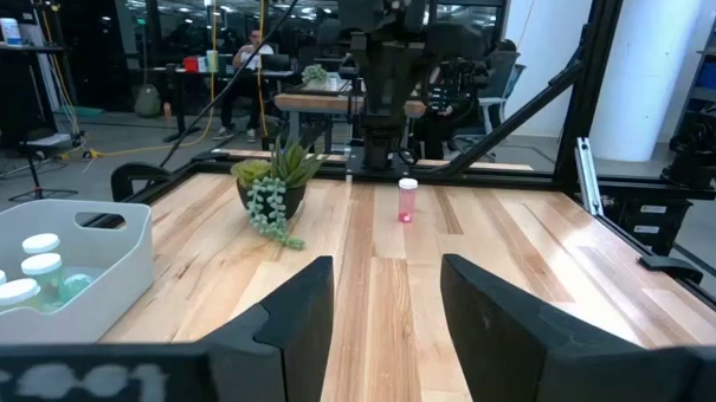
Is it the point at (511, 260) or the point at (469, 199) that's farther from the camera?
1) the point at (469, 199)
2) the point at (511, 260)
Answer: 1)
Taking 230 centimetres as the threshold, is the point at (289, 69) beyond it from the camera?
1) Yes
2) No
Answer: 1)
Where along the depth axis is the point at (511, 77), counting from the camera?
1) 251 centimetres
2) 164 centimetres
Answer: 1)
